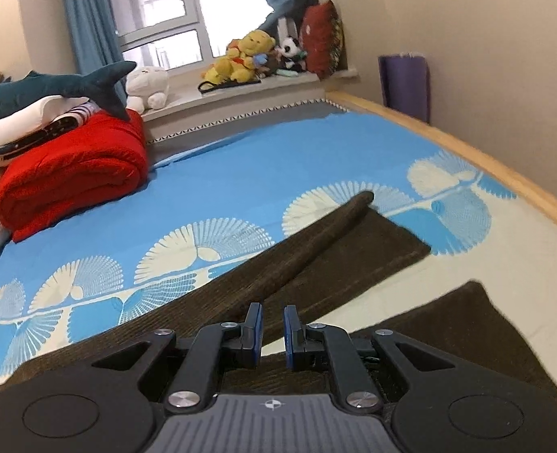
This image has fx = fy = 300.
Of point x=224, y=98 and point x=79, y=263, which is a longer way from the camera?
Point x=224, y=98 is the farther one.
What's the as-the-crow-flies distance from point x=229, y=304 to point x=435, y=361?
That's roughly 38.3 cm.
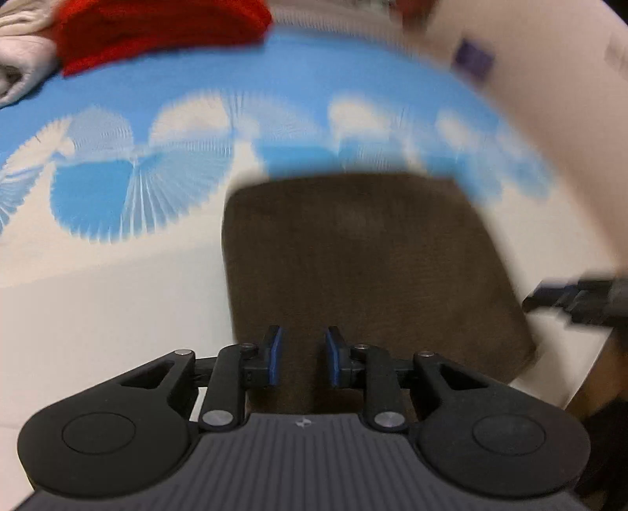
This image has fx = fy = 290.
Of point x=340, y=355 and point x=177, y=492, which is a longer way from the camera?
Point x=340, y=355 is the farther one.
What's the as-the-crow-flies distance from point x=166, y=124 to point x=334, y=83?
That's roughly 40.6 cm.
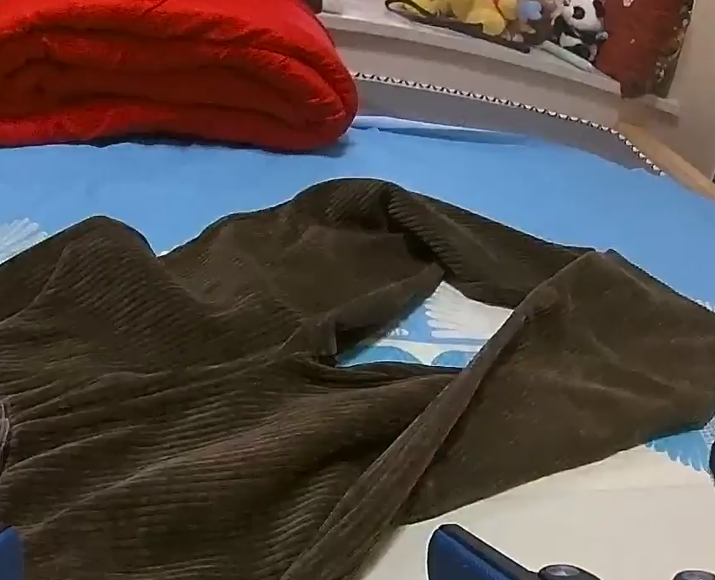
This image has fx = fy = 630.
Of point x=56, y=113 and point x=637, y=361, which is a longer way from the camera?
Point x=56, y=113 is the farther one.
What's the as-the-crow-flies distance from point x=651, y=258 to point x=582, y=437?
That's roughly 52.3 cm.
